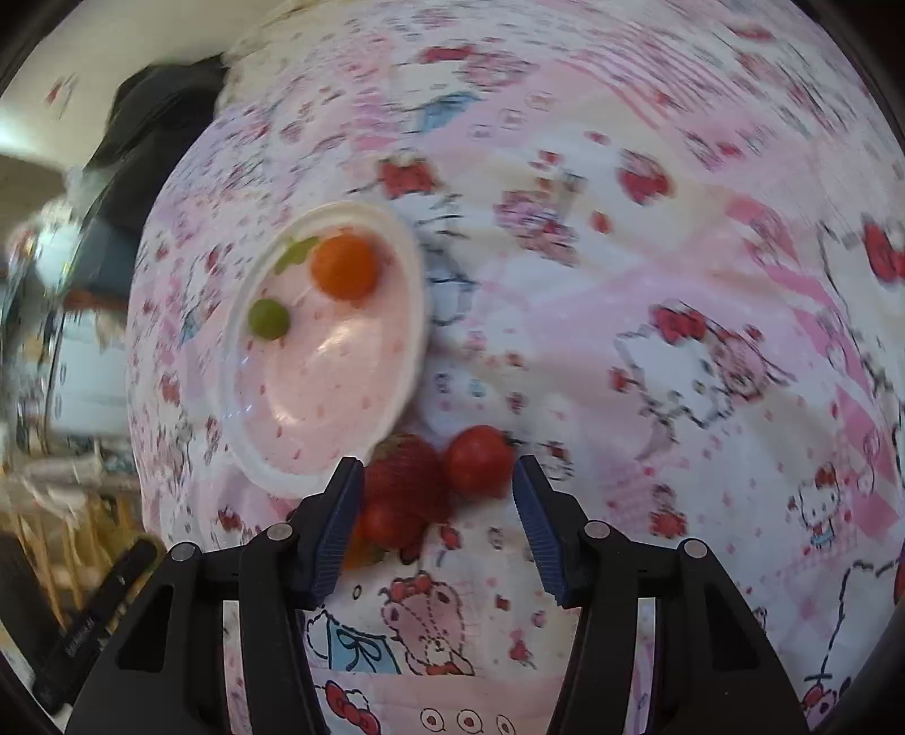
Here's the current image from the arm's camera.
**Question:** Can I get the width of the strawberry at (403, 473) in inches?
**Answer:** 1.4

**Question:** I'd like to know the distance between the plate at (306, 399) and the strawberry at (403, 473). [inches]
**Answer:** 4.7

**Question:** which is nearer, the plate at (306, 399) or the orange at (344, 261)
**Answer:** orange

